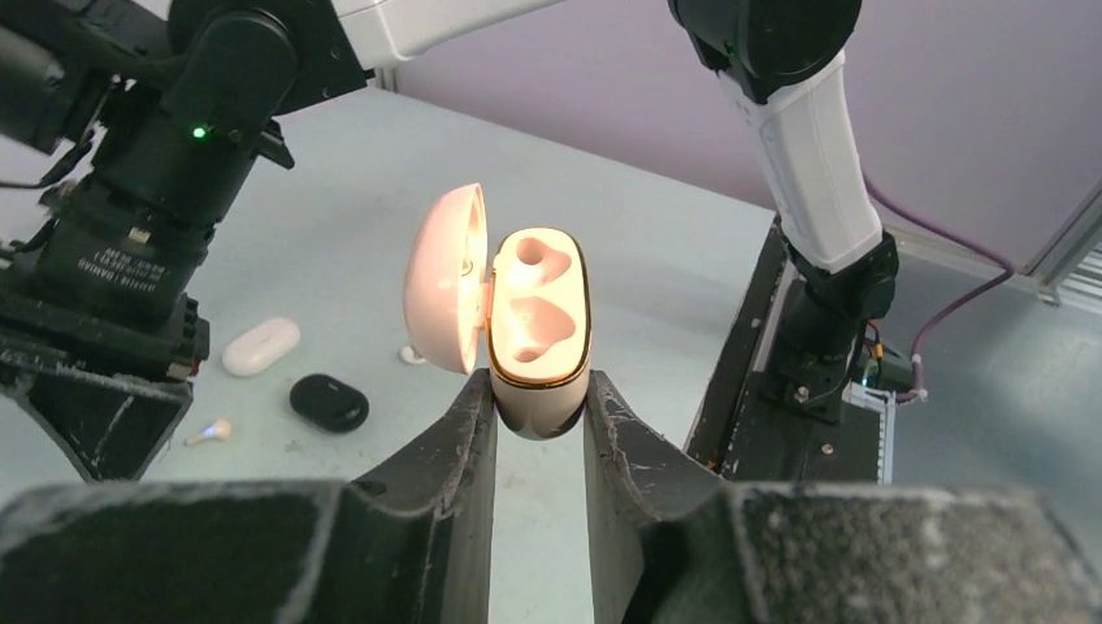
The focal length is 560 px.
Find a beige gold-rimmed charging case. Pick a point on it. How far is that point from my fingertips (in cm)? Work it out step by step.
Where the fingertips would meet: at (545, 380), depth: about 14.9 cm
Beige gold-rimmed charging case: at (529, 306), depth: about 12.8 cm
Forward = object depth - fingertip depth = 12.8 - 14.9 = -2.1 cm
Right of the fingertips: about -0.3 cm
Down from the fingertips: about -1.9 cm
Total distance = sqrt(forward^2 + right^2 + down^2) = sqrt((-2.1)^2 + (-0.3)^2 + (-1.9)^2) = 2.8 cm
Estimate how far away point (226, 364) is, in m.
0.466
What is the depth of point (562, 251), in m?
0.141
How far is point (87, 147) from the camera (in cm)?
24.1
